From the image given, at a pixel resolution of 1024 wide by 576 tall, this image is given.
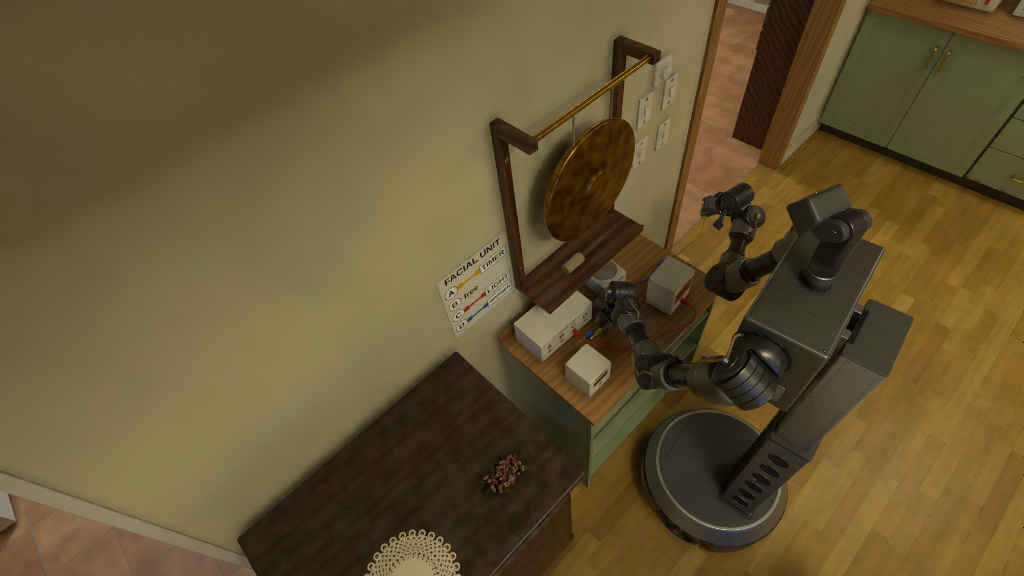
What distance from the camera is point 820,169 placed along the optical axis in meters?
3.347

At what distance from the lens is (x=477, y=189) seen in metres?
1.371

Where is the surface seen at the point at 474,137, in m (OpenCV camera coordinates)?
(-0.091, -0.365, 1.256)

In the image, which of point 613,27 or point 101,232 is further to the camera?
point 613,27

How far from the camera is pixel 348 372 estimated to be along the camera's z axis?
1.409m

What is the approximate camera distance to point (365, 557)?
1.367m

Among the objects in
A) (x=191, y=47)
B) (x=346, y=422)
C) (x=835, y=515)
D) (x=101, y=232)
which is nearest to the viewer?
(x=191, y=47)

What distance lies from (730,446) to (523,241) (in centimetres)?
125.3

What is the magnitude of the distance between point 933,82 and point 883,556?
249.6 centimetres

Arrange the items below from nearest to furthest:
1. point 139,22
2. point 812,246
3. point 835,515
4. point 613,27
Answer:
1. point 139,22
2. point 812,246
3. point 613,27
4. point 835,515

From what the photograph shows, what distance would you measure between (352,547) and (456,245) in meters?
0.858

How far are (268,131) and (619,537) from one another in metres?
2.054

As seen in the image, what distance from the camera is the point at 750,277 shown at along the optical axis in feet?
5.033

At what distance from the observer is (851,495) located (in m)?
2.200

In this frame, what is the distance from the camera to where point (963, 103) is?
282.7 cm

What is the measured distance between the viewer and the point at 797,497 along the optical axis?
2.217m

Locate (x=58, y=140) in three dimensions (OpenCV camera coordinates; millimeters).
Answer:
(-610, -198, 696)

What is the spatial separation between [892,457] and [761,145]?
2.088 metres

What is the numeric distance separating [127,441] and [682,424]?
190.9 cm

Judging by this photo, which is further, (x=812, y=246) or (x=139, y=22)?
(x=812, y=246)

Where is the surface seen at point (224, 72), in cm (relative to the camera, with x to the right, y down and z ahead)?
(-44.0, -33.0, 79.3)

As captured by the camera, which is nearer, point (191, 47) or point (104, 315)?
point (191, 47)

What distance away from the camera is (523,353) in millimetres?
1876
